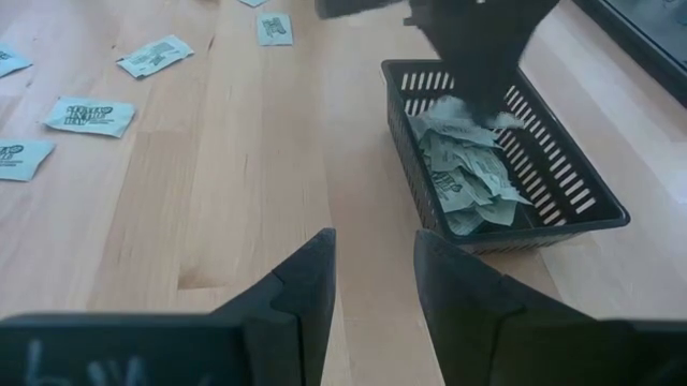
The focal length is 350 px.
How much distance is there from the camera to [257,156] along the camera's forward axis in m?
0.264

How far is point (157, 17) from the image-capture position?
1.186ft

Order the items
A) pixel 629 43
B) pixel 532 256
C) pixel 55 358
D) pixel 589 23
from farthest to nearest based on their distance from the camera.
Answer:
pixel 589 23, pixel 629 43, pixel 532 256, pixel 55 358

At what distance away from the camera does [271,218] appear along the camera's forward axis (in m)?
0.234

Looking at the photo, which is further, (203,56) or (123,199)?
(203,56)

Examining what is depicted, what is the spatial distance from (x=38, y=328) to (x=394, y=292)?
0.639 feet

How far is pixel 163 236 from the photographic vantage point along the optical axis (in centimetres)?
21.8

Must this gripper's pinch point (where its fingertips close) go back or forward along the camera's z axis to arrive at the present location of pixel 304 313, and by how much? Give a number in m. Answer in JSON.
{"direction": "back", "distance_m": 0.050}

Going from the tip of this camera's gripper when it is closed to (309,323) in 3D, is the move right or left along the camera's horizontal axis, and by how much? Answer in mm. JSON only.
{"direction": "left", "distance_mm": 17}

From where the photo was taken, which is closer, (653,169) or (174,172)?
(174,172)

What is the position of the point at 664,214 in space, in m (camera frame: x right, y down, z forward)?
(0.252, 0.018, 0.270)

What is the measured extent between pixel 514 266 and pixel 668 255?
121 millimetres

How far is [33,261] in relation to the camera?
200 mm

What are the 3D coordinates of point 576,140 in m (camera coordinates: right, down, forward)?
(0.212, -0.047, 0.312)

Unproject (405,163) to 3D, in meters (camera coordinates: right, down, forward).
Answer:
(0.045, -0.022, 0.255)

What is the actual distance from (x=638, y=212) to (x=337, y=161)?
239 millimetres

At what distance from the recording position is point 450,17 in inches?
7.05

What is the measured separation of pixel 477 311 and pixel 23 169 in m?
0.299

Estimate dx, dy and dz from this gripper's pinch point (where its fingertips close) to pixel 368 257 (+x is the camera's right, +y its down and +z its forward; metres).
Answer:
(0.005, 0.024, 0.115)

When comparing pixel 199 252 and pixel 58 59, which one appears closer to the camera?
pixel 199 252

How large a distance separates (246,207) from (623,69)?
1.457ft

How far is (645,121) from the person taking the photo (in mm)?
339

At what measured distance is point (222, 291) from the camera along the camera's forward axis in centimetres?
20.1

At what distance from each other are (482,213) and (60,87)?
34.6 cm

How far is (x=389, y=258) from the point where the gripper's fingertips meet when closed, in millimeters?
120

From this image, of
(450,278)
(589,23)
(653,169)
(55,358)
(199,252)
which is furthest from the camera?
(589,23)

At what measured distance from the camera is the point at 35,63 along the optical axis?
0.299m
